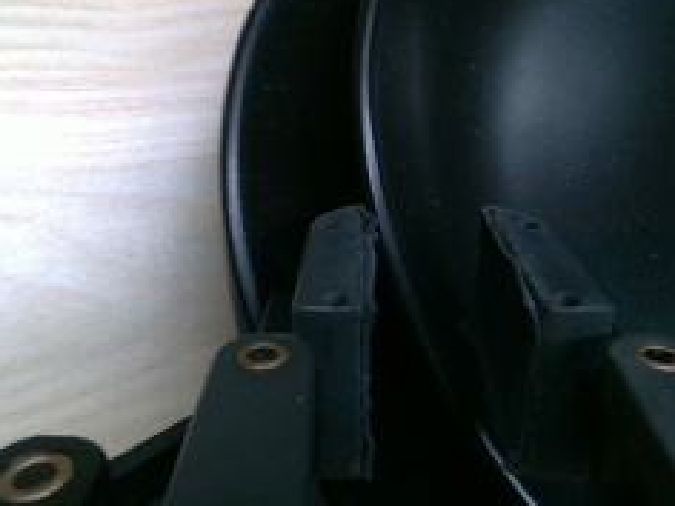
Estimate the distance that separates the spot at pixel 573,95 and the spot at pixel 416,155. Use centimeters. The real-world distance between the spot at pixel 573,95 and the spot at pixel 416,155 is approximately 6.7 cm.
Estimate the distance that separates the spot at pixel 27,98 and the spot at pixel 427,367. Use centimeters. The real-world distance between the spot at pixel 27,98 and the spot at pixel 427,367 is approximately 10.9 cm.
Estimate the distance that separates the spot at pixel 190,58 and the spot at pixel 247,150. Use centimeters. The real-world distance between the spot at pixel 190,58 and the spot at pixel 247,150 is approximately 7.8 cm.
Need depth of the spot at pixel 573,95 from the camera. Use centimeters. The z-distance from the camera to the spot at pixel 573,95 is 16.5 cm.
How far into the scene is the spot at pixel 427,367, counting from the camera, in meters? The estimated depth of the spot at pixel 427,367 from the camera is 0.091 m.
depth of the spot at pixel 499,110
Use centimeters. Relative to the camera, the spot at pixel 499,110 sits at a depth of 15.5 cm.
